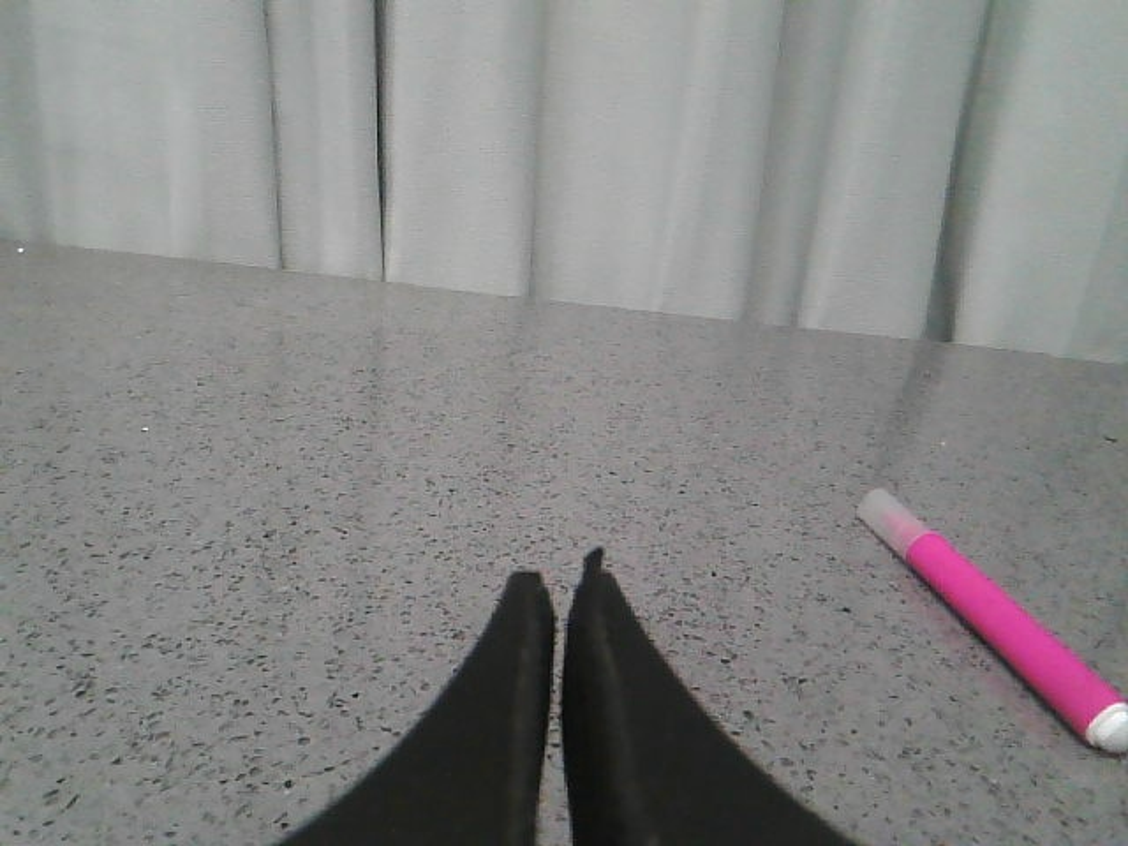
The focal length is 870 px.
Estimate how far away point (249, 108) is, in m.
0.572
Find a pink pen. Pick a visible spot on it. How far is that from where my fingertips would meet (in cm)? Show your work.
Where the fingertips would meet: at (562, 634), depth: about 11.6 cm
Pink pen: at (1063, 679), depth: about 25.9 cm
Ahead = object depth - fingertip depth = 25.9 - 11.6 = 14.3 cm
Right of the fingertips: about 14.7 cm
Down from the fingertips: about 5.3 cm
Straight-line distance = sqrt(ahead^2 + right^2 + down^2) = sqrt(14.3^2 + 14.7^2 + 5.3^2) = 21.2 cm
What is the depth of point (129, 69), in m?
0.567
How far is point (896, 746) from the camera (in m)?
0.242
